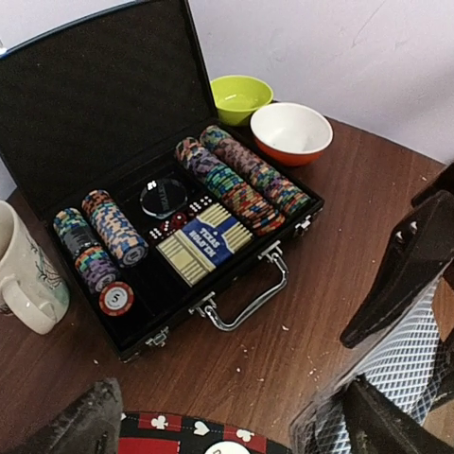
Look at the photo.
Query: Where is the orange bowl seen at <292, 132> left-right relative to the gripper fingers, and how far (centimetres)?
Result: The side-to-side move that centers the gripper on the orange bowl seen at <292, 132> is 8.8 cm to the right.
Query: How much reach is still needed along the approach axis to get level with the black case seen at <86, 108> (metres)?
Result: Projected onto the approach axis, the distance from the fingertips to the black case seen at <86, 108> comes to 0.309 m.
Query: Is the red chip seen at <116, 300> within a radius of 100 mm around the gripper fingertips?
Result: Nope
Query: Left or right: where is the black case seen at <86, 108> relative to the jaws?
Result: In the photo, the black case seen at <86, 108> is found to the left of the gripper.
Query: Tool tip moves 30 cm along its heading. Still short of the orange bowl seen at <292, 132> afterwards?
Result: Yep
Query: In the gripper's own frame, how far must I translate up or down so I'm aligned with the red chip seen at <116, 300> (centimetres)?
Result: The up/down move of the end effector in its own frame that lines it up with the red chip seen at <116, 300> is 10.8 cm down.
